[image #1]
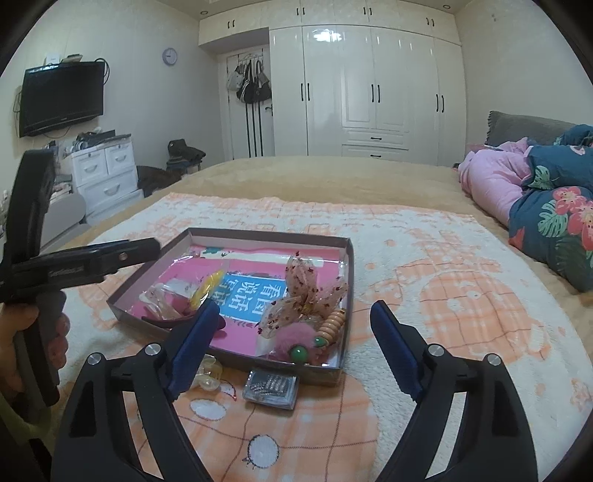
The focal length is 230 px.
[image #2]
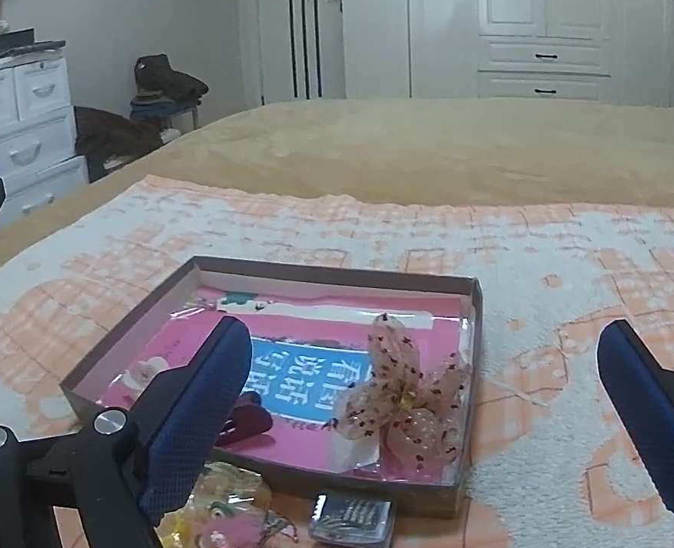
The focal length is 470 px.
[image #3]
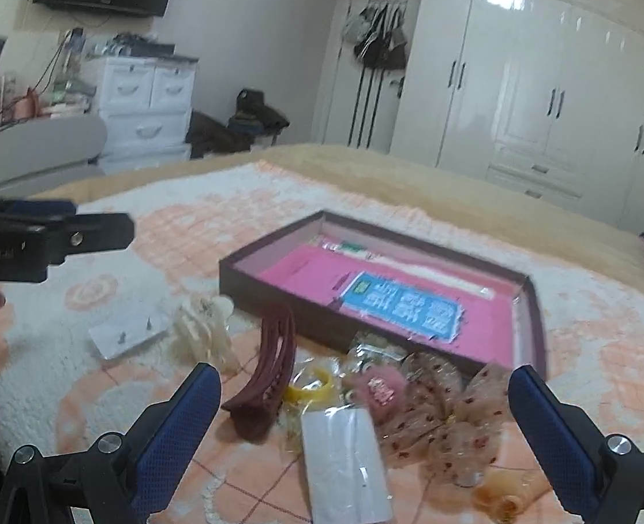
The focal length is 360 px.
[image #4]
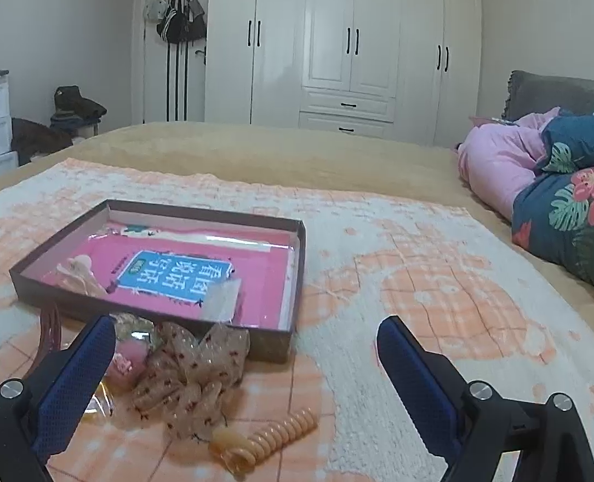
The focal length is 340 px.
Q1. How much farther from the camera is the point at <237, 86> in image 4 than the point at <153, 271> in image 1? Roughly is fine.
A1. 220 cm

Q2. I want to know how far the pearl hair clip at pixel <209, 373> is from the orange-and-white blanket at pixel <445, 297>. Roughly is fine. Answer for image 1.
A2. 30 cm

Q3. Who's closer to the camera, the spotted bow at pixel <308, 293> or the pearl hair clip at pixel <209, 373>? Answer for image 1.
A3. the pearl hair clip

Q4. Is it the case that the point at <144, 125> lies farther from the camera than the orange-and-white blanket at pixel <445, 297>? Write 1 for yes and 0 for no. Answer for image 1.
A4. 1

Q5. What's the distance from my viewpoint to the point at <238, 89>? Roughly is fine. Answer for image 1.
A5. 266 cm

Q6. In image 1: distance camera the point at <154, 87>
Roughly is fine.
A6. 159 cm

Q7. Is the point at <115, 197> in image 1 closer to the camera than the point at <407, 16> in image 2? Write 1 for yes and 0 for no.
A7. 1

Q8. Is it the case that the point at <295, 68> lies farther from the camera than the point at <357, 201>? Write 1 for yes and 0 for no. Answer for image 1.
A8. 1

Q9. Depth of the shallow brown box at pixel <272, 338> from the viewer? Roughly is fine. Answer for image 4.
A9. 26 cm

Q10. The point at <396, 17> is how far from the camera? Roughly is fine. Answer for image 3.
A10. 272 cm

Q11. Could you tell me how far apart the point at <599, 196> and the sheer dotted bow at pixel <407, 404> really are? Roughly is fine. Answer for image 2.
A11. 56 cm

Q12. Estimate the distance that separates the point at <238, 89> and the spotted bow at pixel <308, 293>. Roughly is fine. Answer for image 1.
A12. 343 cm

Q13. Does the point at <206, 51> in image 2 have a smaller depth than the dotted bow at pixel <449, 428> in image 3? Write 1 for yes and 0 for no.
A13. 0

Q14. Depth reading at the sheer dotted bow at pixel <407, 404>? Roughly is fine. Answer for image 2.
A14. 29 cm

